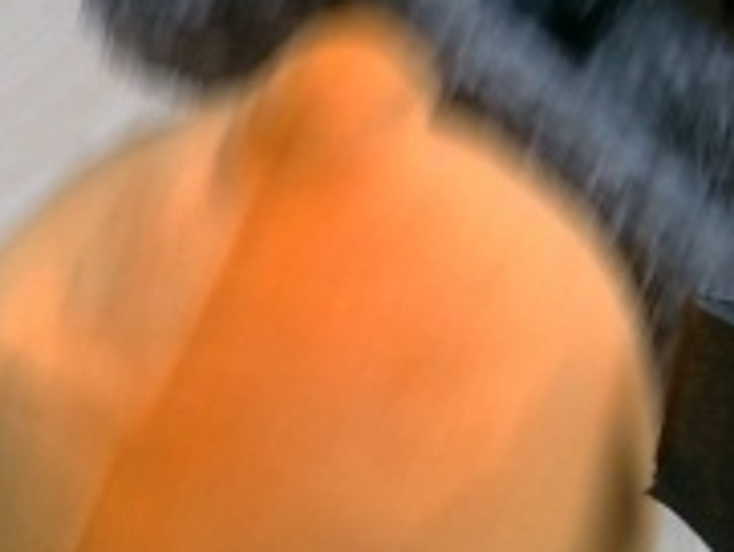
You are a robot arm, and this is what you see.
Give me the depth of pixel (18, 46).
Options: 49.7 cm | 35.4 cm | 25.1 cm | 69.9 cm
35.4 cm
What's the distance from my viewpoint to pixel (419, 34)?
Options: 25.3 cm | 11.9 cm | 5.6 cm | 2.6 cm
11.9 cm
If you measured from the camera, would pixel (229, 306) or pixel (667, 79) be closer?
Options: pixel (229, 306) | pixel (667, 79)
pixel (229, 306)
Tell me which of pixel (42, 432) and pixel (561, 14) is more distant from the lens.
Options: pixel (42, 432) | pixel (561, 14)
pixel (561, 14)
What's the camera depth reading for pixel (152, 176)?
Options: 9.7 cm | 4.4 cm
9.7 cm
